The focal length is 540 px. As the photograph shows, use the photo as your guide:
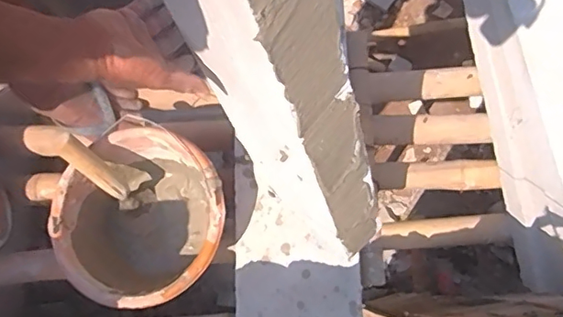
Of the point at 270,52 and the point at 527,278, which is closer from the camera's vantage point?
the point at 270,52

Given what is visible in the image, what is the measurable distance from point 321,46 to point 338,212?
25.8 centimetres

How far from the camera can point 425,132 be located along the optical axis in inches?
38.94

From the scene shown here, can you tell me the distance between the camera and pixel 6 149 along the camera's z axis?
1.088m

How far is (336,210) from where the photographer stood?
65.4 centimetres

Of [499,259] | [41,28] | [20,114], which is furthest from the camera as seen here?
[499,259]

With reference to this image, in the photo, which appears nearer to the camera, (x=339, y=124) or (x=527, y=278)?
(x=339, y=124)

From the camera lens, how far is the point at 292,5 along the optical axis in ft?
1.378

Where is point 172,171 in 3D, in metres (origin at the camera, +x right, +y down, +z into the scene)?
(-0.181, 0.022, 0.931)

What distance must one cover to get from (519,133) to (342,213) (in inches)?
14.65

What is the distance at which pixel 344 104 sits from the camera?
54.1cm

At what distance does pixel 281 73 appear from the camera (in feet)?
1.470

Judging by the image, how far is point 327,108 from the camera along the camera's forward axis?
0.524m

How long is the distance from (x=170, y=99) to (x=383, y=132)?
40.8 cm

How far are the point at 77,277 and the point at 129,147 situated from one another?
0.674ft

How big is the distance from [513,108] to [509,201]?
0.162m

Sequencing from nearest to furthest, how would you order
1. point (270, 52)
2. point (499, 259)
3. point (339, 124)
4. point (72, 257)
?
point (270, 52) → point (339, 124) → point (72, 257) → point (499, 259)

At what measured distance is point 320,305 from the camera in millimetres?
849

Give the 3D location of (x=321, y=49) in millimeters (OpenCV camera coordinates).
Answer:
(36, -96, 467)

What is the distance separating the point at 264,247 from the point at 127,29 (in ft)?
1.406

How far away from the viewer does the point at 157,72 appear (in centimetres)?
56.2

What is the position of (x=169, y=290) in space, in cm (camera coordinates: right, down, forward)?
(-15.7, 18.9, 78.7)

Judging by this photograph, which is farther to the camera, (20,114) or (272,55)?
(20,114)
